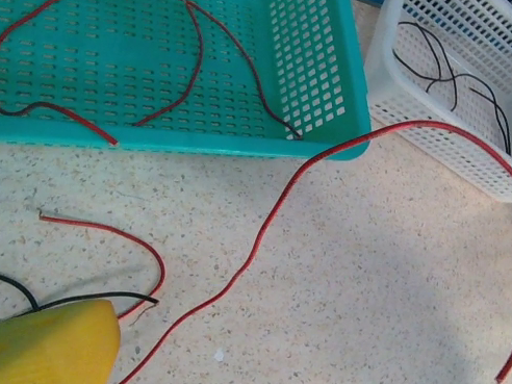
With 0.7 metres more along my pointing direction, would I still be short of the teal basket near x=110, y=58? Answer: No.
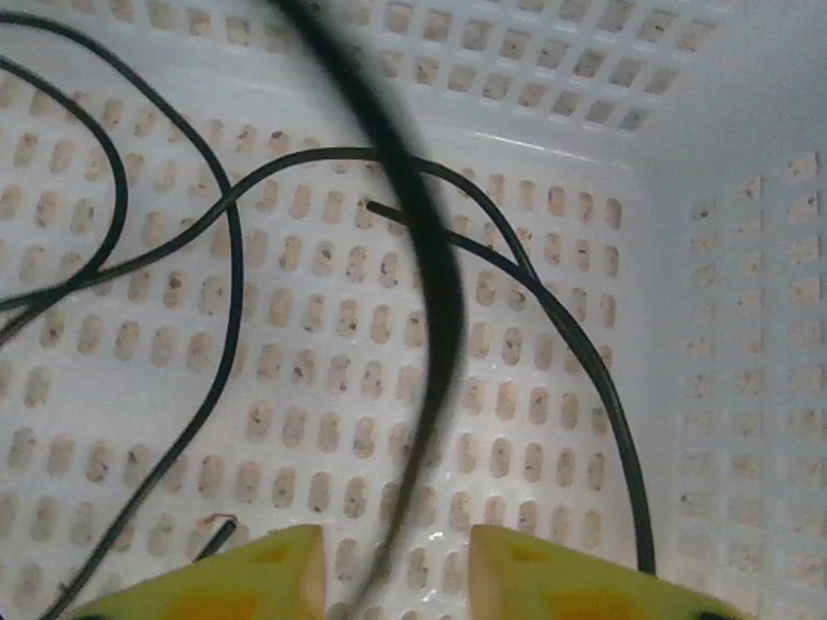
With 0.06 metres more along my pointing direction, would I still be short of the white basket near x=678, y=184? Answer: Yes.
